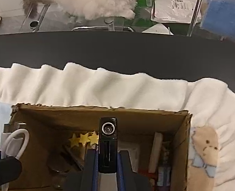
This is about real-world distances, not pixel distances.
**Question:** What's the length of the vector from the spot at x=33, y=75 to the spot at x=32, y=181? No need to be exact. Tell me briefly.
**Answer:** Around 9 in.

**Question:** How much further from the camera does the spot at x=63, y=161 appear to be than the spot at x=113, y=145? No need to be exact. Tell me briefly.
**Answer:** My estimate is 8 in.

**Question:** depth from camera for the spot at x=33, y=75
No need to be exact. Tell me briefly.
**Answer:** Depth: 16 in.

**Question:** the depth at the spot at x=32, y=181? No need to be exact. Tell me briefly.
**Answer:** That's 10 in.

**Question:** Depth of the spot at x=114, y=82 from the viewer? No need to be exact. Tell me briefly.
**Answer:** Its depth is about 14 in.

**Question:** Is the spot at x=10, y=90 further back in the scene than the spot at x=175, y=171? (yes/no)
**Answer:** yes

